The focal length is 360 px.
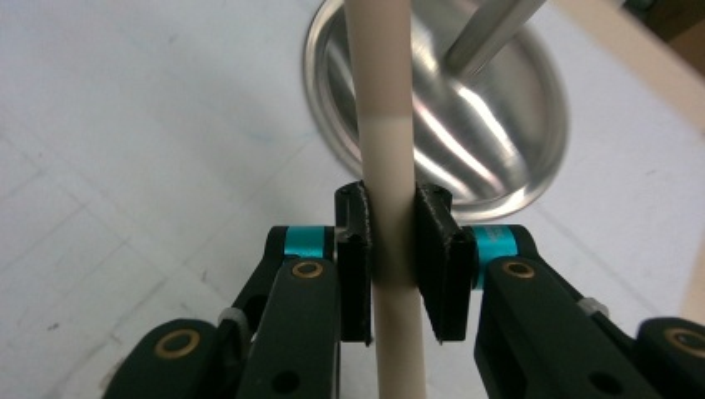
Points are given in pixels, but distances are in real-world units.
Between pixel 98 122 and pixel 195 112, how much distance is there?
35 mm

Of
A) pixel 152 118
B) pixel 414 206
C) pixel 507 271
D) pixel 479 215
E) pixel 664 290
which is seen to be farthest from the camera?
pixel 664 290

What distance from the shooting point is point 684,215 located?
206mm

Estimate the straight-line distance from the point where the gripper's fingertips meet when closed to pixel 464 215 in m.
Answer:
0.065

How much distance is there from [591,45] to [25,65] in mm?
296

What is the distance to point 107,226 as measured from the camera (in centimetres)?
12.9

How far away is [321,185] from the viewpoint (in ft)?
0.508

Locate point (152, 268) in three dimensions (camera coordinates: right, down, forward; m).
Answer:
(-0.072, 0.025, 0.129)

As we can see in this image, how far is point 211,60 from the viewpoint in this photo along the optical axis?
158 mm

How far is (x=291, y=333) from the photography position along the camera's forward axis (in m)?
0.054

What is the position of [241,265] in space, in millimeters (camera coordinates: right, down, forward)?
(-42, 25, 137)

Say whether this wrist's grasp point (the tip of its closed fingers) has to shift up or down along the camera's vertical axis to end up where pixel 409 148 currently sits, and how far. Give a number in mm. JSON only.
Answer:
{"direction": "up", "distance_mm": 19}

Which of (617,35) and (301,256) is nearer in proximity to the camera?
(301,256)

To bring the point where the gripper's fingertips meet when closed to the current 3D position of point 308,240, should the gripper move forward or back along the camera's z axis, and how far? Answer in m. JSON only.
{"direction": "back", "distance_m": 0.029}

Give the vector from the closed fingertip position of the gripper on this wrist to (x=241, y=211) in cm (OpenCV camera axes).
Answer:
(-5.3, -0.1, 3.1)

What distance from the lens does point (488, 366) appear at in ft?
0.226

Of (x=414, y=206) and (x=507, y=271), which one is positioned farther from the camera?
(x=414, y=206)

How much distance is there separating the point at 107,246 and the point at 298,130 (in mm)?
85

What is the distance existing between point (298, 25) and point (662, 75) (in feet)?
0.797

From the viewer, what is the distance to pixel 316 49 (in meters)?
0.171

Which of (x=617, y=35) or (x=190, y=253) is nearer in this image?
(x=190, y=253)

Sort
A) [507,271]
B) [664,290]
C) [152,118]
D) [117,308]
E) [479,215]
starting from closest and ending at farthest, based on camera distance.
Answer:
[507,271]
[117,308]
[152,118]
[479,215]
[664,290]

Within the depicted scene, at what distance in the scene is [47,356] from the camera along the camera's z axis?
0.114 meters

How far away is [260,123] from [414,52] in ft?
0.281

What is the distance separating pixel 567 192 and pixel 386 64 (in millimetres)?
152

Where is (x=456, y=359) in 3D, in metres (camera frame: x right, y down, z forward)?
(0.043, 0.067, 0.148)

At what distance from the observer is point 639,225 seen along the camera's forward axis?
195 mm
